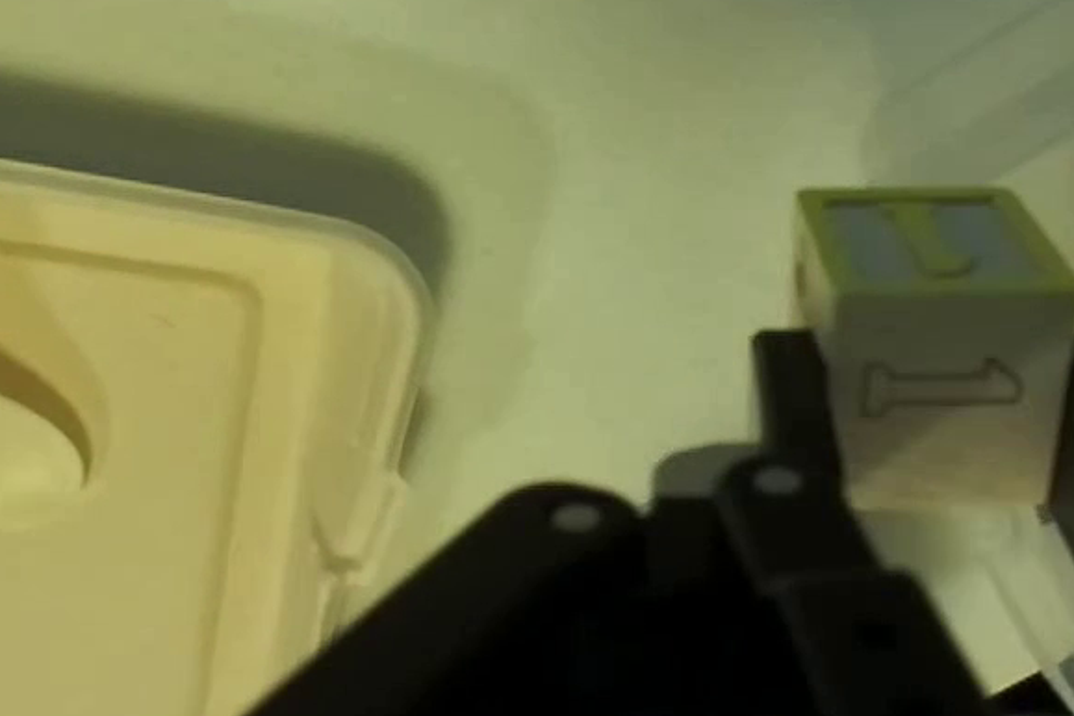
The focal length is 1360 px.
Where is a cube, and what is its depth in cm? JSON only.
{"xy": [941, 368], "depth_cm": 15.9}
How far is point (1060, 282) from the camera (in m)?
0.16
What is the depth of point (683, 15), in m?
0.28
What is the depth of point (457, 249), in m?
0.31
